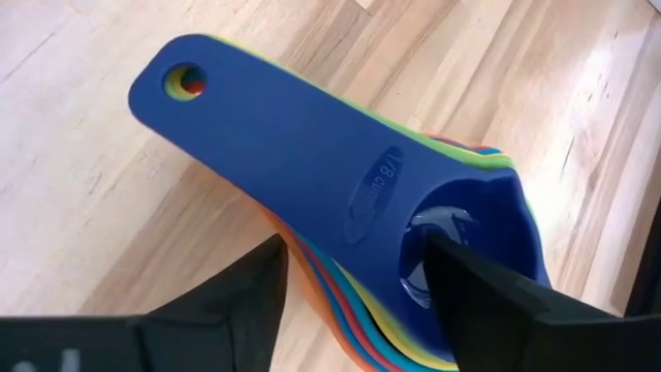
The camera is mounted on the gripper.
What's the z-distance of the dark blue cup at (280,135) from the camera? 0.082m
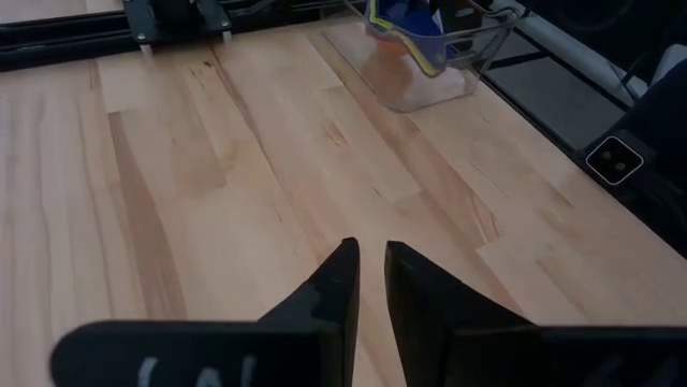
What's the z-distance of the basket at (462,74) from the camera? 0.502m
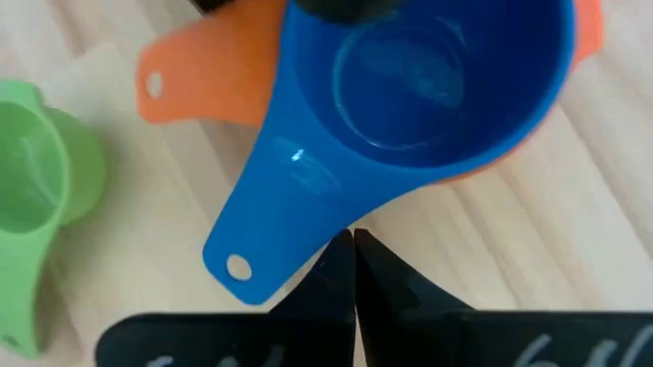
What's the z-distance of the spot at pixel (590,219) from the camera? 0.138m
